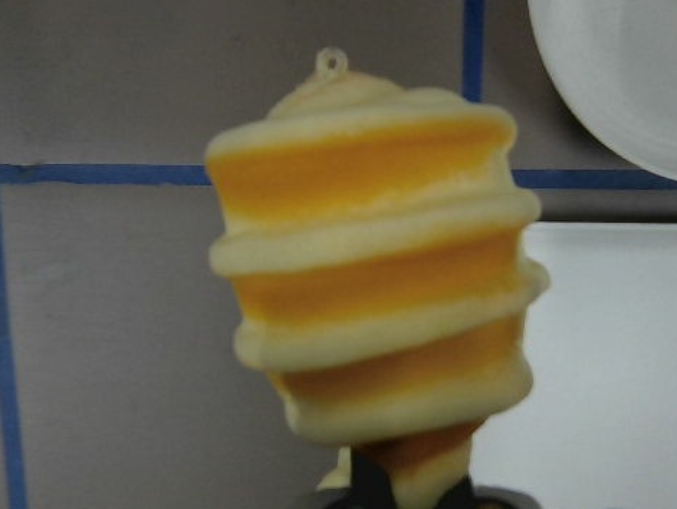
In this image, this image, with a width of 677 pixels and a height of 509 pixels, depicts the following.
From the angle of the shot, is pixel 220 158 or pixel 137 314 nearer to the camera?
pixel 220 158

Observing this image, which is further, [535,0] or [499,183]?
[535,0]

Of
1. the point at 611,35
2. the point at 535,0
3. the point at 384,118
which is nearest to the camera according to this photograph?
the point at 384,118

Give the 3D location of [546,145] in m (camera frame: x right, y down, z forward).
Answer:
(0.105, -0.055, 0.333)

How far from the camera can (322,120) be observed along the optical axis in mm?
113

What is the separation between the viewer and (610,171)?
0.34 metres

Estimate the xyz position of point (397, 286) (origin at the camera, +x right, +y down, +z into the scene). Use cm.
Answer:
(1.0, 0.6, 11.6)

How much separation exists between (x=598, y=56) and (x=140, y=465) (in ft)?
1.04

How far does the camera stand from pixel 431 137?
0.376ft

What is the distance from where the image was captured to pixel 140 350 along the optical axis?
1.159ft

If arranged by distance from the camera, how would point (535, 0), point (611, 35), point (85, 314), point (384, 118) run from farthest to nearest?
point (85, 314) > point (611, 35) > point (535, 0) > point (384, 118)

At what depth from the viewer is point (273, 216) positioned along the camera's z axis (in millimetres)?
118

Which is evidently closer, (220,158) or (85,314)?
(220,158)

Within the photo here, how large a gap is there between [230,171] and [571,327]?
0.912 feet

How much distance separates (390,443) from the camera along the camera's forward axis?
127 millimetres

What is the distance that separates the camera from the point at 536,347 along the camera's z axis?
13.96 inches

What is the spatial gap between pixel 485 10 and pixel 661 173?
0.11 metres

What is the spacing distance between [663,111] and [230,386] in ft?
0.86

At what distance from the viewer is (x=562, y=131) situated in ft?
1.09

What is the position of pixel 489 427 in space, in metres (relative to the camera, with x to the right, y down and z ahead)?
(0.082, 0.093, 0.365)

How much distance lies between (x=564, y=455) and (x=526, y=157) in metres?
0.17

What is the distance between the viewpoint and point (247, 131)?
117 mm

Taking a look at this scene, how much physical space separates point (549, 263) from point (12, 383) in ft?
0.94
